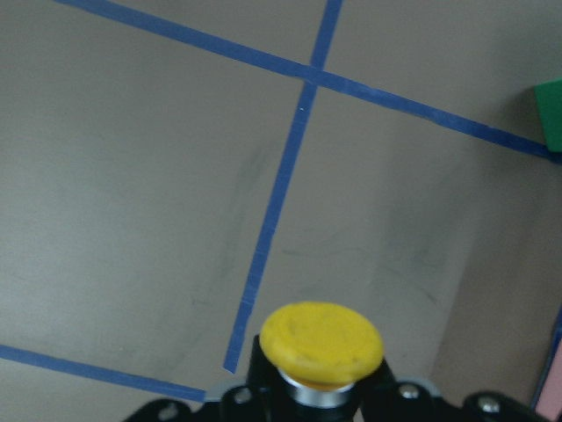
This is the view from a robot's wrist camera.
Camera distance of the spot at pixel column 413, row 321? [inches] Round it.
12 in
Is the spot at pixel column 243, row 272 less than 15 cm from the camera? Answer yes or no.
no
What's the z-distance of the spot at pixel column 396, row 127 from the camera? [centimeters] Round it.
28 cm
